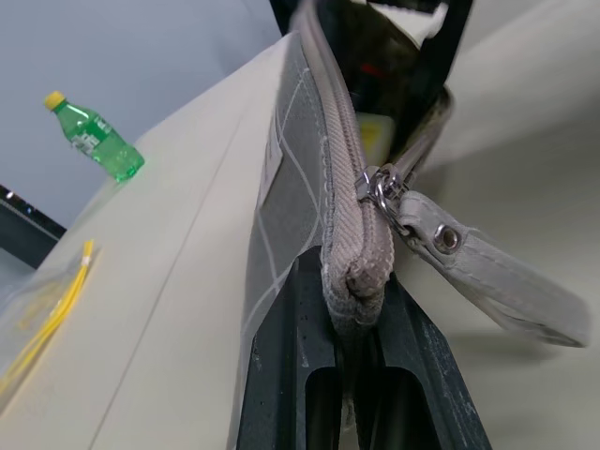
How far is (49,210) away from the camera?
2.799 feet

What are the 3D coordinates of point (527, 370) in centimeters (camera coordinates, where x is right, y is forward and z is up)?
(6.7, 10.8, -4.2)

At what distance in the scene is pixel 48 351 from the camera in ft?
1.144

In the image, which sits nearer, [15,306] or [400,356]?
[400,356]

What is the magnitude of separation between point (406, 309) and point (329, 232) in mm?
21

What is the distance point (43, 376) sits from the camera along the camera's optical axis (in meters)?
0.319

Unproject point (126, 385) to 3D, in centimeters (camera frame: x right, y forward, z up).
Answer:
(-11.0, 23.5, -10.1)

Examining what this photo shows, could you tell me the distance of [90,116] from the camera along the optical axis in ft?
1.834

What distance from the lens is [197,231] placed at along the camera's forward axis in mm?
323

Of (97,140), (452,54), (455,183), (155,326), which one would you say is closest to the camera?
(452,54)

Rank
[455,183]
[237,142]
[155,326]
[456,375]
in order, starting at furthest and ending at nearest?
[237,142] > [155,326] > [455,183] > [456,375]

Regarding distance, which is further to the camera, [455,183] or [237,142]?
[237,142]

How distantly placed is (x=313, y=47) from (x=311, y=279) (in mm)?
86

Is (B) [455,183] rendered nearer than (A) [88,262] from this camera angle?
Yes

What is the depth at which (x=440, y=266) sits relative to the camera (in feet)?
0.234

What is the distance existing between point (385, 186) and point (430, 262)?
17mm

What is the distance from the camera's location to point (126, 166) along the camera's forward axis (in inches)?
23.67

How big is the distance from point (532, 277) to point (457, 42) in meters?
0.102

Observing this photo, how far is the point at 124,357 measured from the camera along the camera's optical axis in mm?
260

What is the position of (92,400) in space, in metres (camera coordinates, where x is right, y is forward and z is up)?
(-0.139, 0.247, -0.116)

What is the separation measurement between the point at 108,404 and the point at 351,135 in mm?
239

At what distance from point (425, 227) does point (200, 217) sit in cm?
29.3

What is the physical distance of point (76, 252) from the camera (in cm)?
50.6
